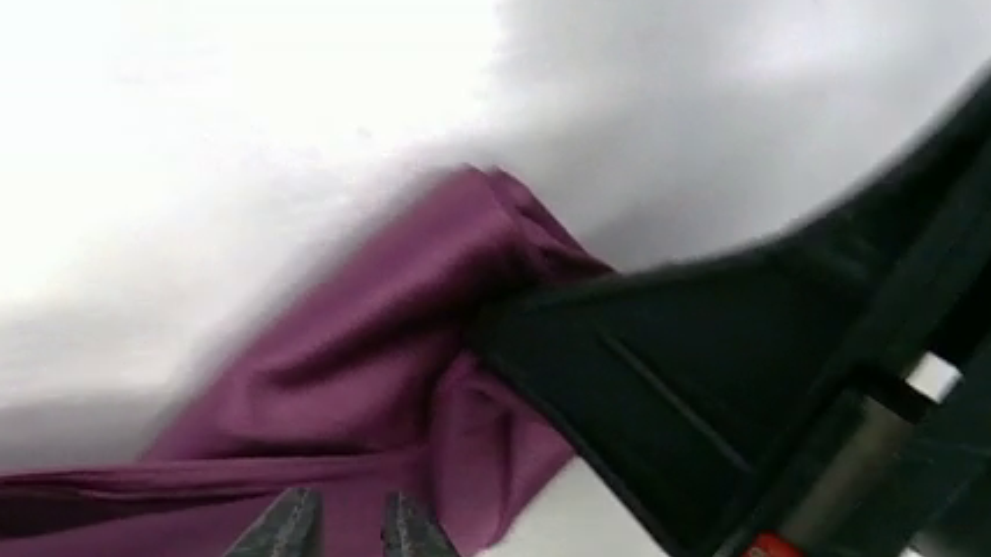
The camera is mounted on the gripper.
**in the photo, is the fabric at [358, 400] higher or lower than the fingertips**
higher

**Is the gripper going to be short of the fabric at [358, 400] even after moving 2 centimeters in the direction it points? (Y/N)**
Y

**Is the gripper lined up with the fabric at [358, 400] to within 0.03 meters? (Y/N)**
N

